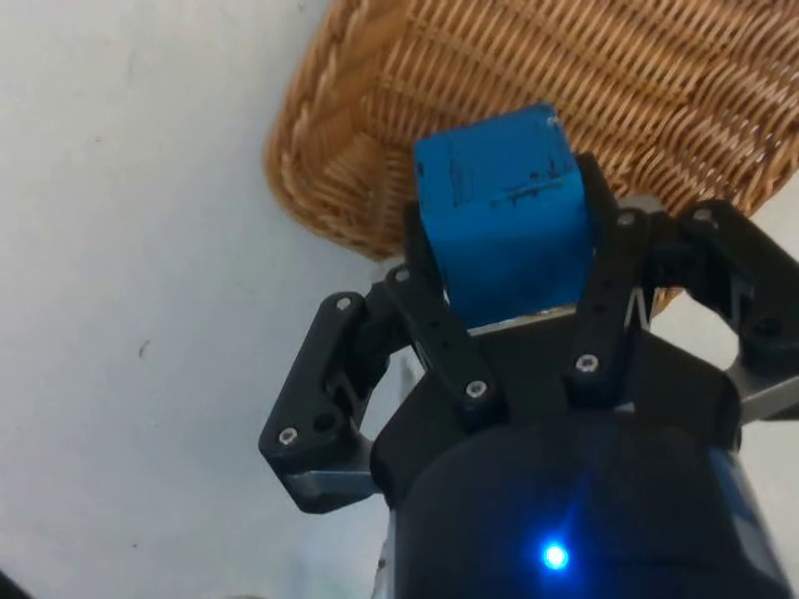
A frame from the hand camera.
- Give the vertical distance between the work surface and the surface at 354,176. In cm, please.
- 3.8 cm
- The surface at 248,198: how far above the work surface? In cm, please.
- 0.0 cm
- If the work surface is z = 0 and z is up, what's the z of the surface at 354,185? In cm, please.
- 4.3 cm
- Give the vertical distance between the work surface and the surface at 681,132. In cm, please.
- 2.1 cm
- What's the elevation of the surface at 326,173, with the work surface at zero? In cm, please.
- 4.6 cm
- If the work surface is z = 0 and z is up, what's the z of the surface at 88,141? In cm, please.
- 0.0 cm
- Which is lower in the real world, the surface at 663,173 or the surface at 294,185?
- the surface at 663,173
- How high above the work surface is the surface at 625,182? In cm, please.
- 1.8 cm
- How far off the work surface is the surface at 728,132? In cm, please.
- 3.6 cm
